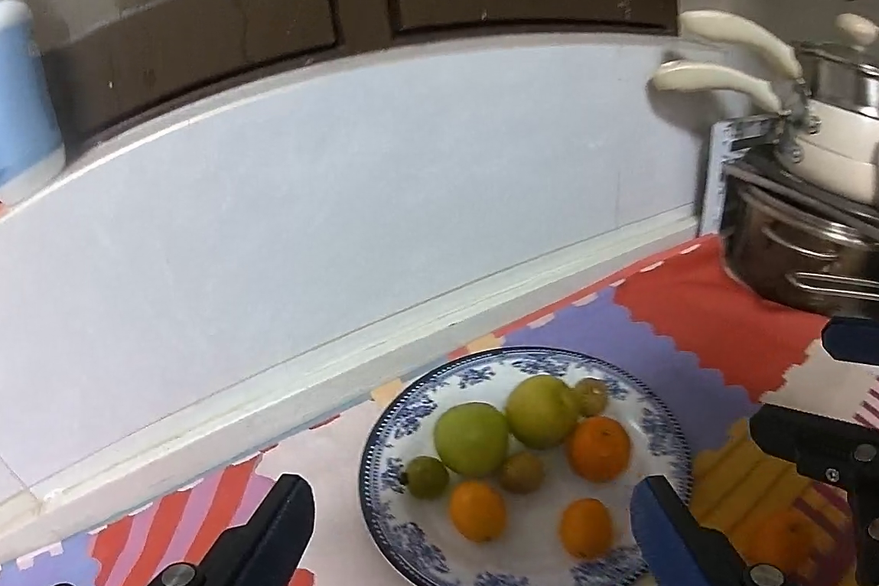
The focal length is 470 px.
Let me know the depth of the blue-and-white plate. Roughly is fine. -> Approx. 25 cm
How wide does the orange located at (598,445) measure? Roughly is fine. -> Approx. 4 cm
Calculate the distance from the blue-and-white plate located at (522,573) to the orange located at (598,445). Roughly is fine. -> Approx. 9 cm
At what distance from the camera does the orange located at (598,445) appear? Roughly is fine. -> Approx. 28 cm
